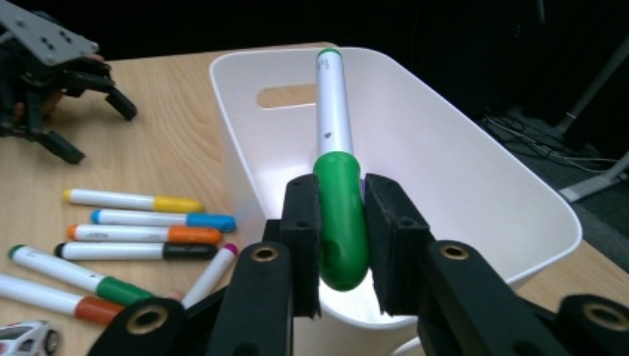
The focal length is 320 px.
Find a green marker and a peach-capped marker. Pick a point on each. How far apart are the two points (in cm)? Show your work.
Green marker: pixel (343, 260), depth ≈ 8.8 cm
Peach-capped marker: pixel (95, 233), depth ≈ 28.8 cm
Gap across the image ≈ 20.6 cm
Depth gap = 28.8 − 8.8 = 20.0 cm
Distance = √(gap across the image² + depth gap²) = √(20.6² + 20.0²) = 28.7 cm
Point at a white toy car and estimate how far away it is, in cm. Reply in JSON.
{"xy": [28, 337], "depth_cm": 21.1}
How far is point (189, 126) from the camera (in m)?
0.44
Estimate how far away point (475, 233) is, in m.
0.27
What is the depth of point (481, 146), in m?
0.25
